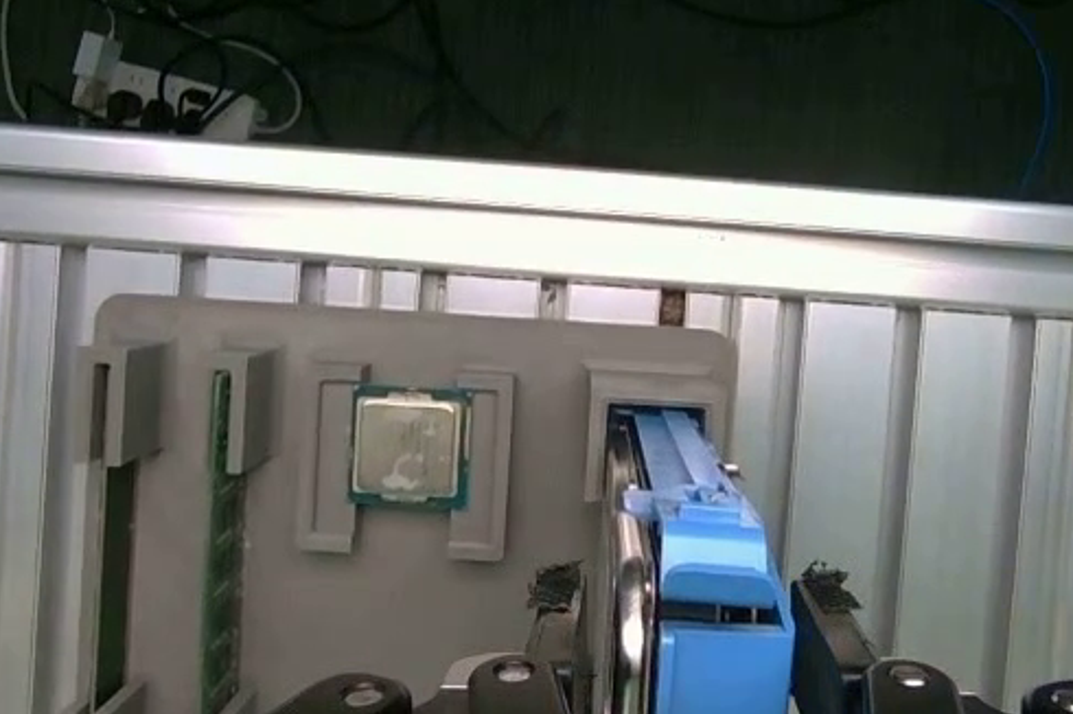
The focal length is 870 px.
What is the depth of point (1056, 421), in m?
0.294
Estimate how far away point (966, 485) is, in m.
0.293
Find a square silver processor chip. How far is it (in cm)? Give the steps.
Position in the image: (408, 432)
Opposite edges: (406, 502), (412, 390)
Size in the image = sqrt((412 - 406)**2 + (502 - 390)**2) = 112 px
Physical size ~ 3.5 cm
Distance = focal length * physical size / size in the image = 870 * 3.5 / 112 = 27.2 cm
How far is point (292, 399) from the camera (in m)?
0.274
